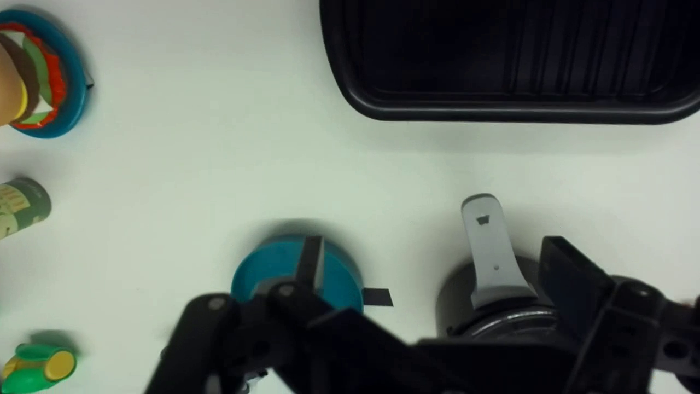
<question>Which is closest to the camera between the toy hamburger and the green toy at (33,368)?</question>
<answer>the toy hamburger</answer>
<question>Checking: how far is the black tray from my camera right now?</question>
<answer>26.8cm</answer>
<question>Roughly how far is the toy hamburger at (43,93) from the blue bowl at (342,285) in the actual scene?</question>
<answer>27.5cm</answer>
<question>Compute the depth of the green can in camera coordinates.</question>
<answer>34.1cm</answer>
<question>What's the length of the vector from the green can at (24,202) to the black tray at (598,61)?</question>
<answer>45.8cm</answer>
